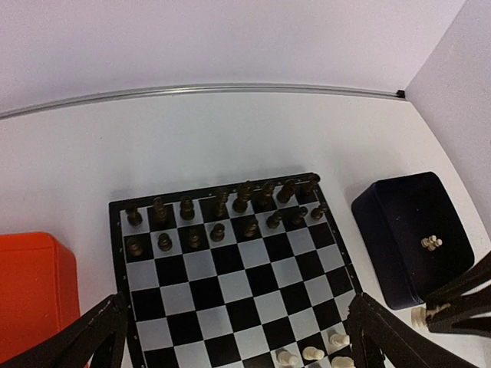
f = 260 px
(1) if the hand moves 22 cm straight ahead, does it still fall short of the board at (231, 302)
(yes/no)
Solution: no
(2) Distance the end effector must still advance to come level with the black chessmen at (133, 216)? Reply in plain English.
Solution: 16.3 cm from the fingertips.
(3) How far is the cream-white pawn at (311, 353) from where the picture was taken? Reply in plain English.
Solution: 23.1 cm from the camera.
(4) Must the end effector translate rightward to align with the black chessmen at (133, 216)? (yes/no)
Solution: no
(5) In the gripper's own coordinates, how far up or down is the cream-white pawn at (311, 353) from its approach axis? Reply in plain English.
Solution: Move the gripper 18.0 cm down.
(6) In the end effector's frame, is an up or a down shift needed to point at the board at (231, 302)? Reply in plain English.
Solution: Move the gripper down.
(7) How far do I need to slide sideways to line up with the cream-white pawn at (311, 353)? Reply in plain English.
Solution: About 7.8 cm right, I think.
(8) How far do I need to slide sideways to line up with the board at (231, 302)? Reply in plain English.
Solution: 0.7 cm left.
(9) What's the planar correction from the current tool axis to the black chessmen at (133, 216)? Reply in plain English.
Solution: It's 11.4 cm left and 6.3 cm down.
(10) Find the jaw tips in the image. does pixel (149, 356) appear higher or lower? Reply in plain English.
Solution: In the image, pixel (149, 356) appears lower than the jaw tips.
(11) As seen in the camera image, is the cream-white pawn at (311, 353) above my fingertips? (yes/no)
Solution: No.
